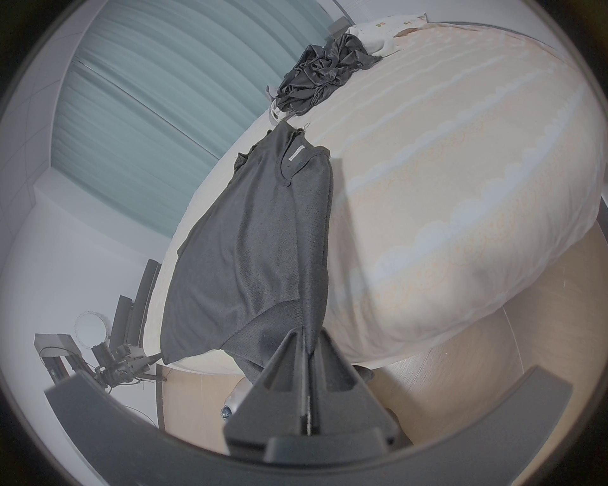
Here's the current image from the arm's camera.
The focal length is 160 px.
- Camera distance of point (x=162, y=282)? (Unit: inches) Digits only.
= 26.2
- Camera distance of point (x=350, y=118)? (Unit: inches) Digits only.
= 8.2
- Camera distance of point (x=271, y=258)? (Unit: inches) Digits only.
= 6.3
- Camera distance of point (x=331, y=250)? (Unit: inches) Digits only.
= 5.1
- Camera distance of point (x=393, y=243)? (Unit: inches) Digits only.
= 4.0
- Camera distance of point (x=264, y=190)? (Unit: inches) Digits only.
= 10.0
